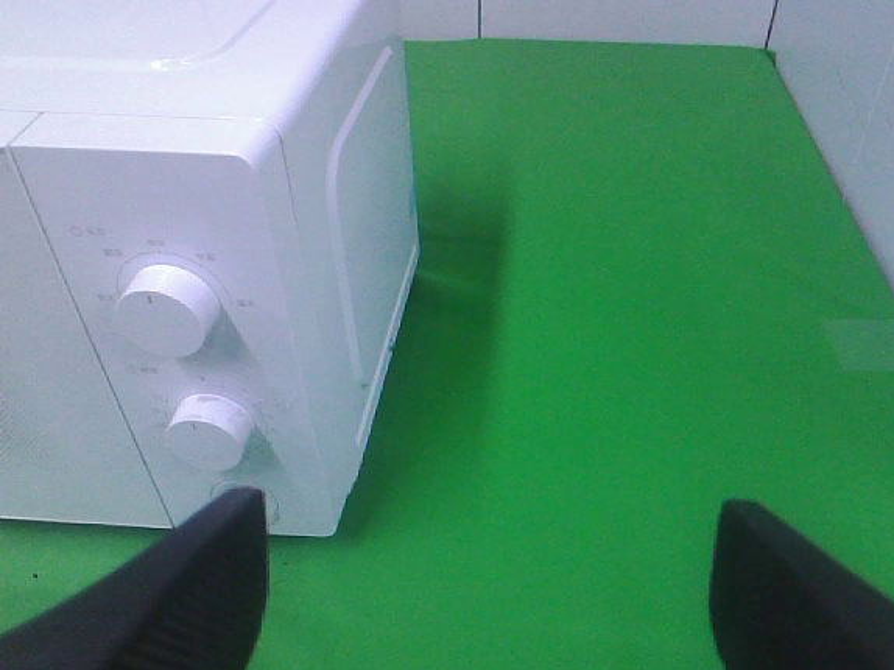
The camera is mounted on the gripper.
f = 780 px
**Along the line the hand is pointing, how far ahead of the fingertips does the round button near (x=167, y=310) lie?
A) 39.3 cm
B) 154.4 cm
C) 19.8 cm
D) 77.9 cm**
C) 19.8 cm

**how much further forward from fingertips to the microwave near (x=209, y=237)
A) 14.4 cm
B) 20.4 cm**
B) 20.4 cm

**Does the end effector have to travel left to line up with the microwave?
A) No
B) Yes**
B) Yes

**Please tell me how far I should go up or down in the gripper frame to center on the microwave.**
up 0.2 cm

